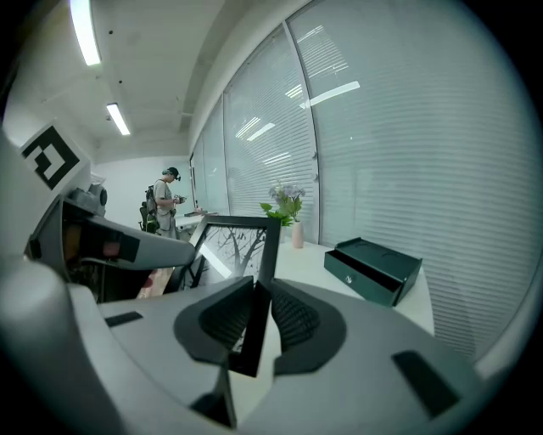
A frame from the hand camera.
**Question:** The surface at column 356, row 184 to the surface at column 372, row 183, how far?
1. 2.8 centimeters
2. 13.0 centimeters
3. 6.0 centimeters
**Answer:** 3. 6.0 centimeters

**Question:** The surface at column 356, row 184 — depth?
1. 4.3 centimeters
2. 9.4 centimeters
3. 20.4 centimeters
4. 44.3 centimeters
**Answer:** 4. 44.3 centimeters

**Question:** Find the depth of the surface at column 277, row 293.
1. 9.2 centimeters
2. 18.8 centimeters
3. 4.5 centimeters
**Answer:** 1. 9.2 centimeters

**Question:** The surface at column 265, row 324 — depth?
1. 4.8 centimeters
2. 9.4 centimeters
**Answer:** 2. 9.4 centimeters

